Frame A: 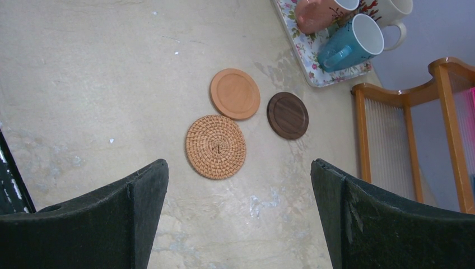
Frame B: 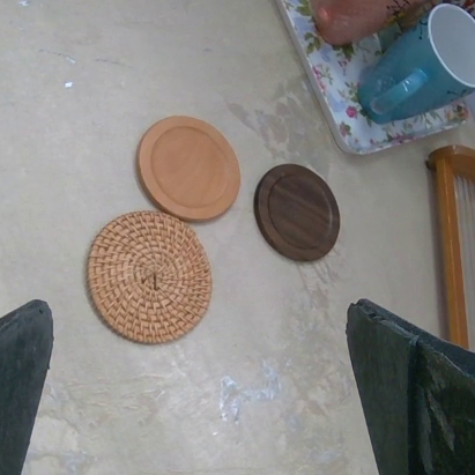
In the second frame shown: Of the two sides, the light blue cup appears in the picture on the right.
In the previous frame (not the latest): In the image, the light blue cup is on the right.
